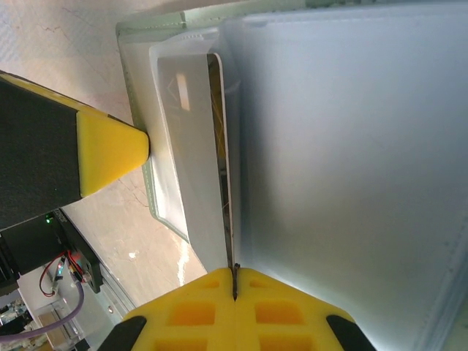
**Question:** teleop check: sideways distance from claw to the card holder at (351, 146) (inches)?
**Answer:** 1.2 in to the right.

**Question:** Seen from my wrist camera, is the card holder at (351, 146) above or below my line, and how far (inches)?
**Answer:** 1.8 in up.

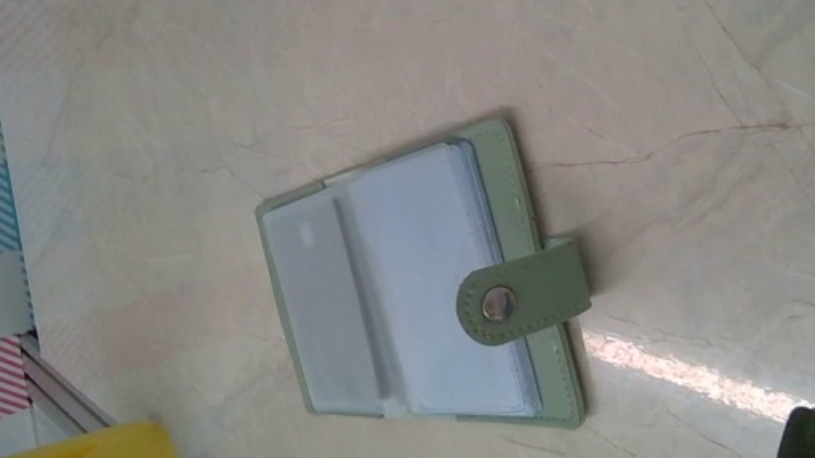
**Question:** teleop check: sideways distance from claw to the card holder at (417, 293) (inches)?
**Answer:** 0.9 in to the left.

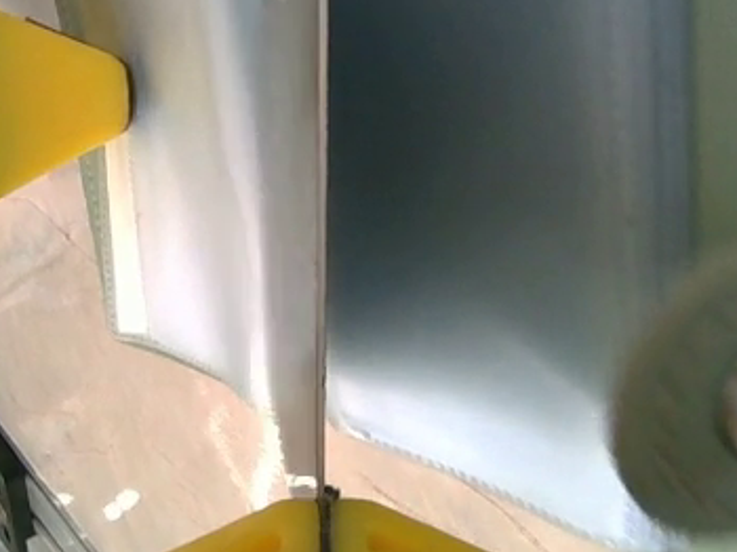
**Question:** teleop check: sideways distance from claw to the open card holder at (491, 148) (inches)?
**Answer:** 0.8 in to the right.

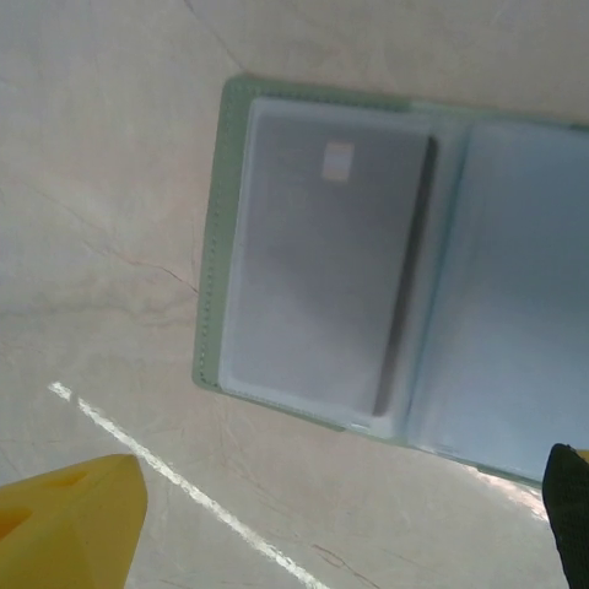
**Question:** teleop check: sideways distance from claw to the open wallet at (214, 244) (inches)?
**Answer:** 1.8 in to the left.

